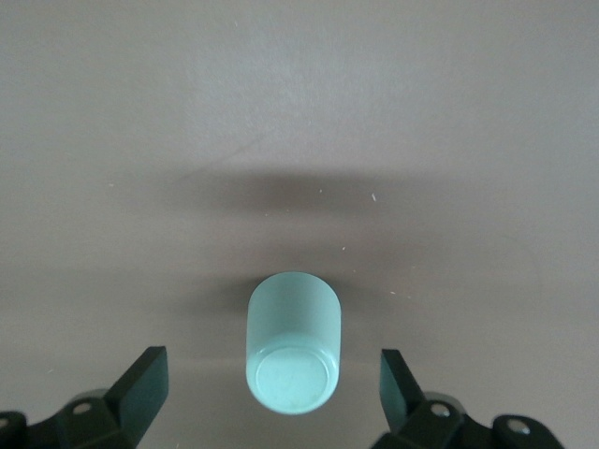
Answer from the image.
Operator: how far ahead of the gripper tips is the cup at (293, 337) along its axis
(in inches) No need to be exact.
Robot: 2
